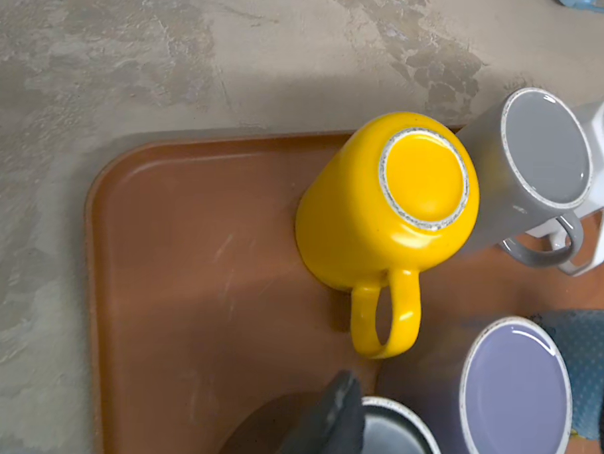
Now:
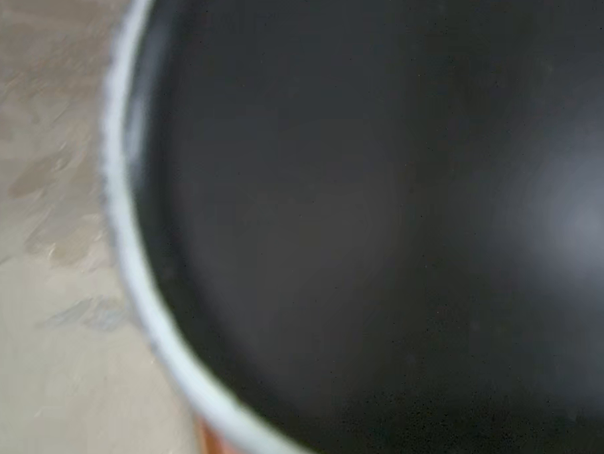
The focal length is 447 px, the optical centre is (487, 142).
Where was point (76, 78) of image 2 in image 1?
[4, 173]
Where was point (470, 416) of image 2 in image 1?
moved
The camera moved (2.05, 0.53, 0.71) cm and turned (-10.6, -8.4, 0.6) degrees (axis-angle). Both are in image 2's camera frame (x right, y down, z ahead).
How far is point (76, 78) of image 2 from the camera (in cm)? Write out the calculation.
Match in image 1: (4, 173)
Lens distortion: small
With the camera's turn undone = (4, 173) rotated by (10.6, 8.4, -0.6) degrees = (126, 95)
Shift in x = 126 - 76 = 50 px
Pixels from centre = 126 - 487 = -361 px
Depth = (focal length × move right - pixels from centre × move ahead) / shift = (447 × 2.05 - (-361) × 0.71) / 50 = (916.35 - (-256.31)) / 50 = 1172.66 / 50 = 23.5 cm
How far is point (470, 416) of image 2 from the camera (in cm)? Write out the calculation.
Match in image 1: it moved, so can't triangulate
Depth by eye ≈ 6.2 cm
